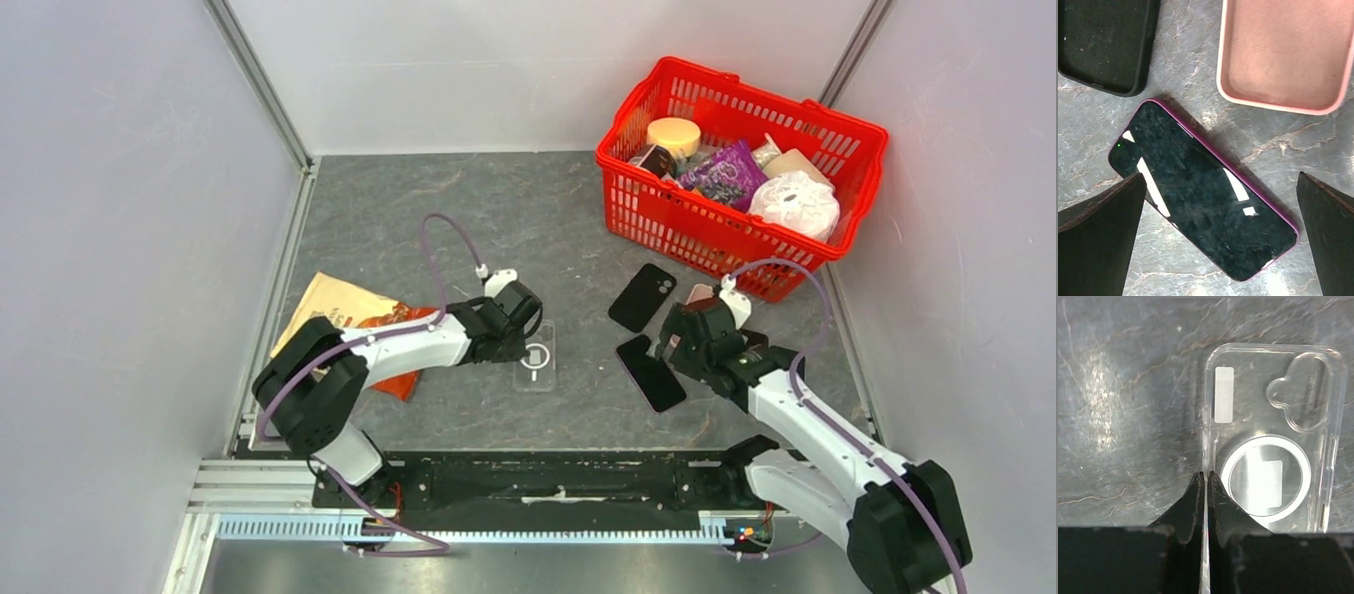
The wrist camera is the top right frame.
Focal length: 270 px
the phone at pixel (x=1201, y=212) actual length (inches)	5.7
